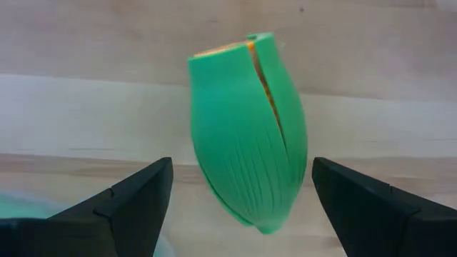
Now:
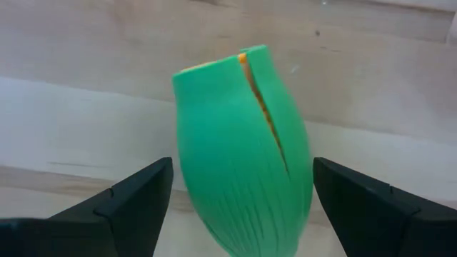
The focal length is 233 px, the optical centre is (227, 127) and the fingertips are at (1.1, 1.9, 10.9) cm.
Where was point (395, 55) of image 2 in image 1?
[379, 25]
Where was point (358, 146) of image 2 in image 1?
[349, 113]
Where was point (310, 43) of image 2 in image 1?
[297, 18]
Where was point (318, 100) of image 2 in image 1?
[309, 72]
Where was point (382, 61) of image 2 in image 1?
[367, 32]
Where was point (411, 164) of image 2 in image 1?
[403, 126]
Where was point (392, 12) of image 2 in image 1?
out of view
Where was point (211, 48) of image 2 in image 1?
[207, 32]
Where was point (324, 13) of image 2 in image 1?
out of view
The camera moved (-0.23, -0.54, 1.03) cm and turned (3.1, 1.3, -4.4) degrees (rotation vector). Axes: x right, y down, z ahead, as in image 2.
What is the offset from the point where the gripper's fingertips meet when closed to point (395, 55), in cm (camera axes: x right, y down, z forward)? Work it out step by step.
Match in image 1: (379, 25)
Lens distortion: small
With the camera's turn undone = (379, 25) rotated by (-3.1, -1.3, 4.4) degrees = (375, 52)
Disparity in x = 375 − 395 = -20 px
Pixels from centre = 375 − 227 = 148 px
Depth = (focal length × move right − pixels from centre × move ahead) / disparity = (233 × (-0.23) − 148 × 1.03) / (-20) = (-53.59 − 152.44) / (-20) = -206.03 / (-20) = 10.3 cm
Right of the camera = (x − centre x) × depth / focal length = (395 − 227) × 10.3 / 233 = 7.4 cm
Down from the camera = (y − centre y) × depth / focal length = (55 − 127) × 10.3 / 233 = -3.2 cm
From the fingertips = (right, down, depth) − fingertips = (7.4, -3.2, 10.3) − (1.1, 1.9, 10.9) = (6.3, -5.1, -0.6) cm
If I closed now, would that point be between the fingertips? no
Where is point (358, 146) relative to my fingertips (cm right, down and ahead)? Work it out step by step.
Match in image 1: (349, 113)
Lens distortion: small
With the camera's turn undone = (349, 113) rotated by (-3.1, -1.3, 4.4) degrees = (342, 135)
Disparity in x = 342 − 358 = -16 px
Pixels from centre = 342 − 227 = 115 px
Depth = (focal length × move right − pixels from centre × move ahead) / disparity = (233 × (-0.23) − 115 × 1.03) / (-16) = (-53.59 − 118.45) / (-16) = -172.04 / (-16) = 10.8 cm
Right of the camera = (x − centre x) × depth / focal length = (358 − 227) × 10.8 / 233 = 6.1 cm
Down from the camera = (y − centre y) × depth / focal length = (146 − 127) × 10.8 / 233 = 0.9 cm
From the fingertips = (right, down, depth) − fingertips = (6.1, 0.9, 10.8) − (1.1, 1.9, 10.9) = (5.0, -1.0, -0.1) cm
If I closed now, would that point be between the fingertips? no
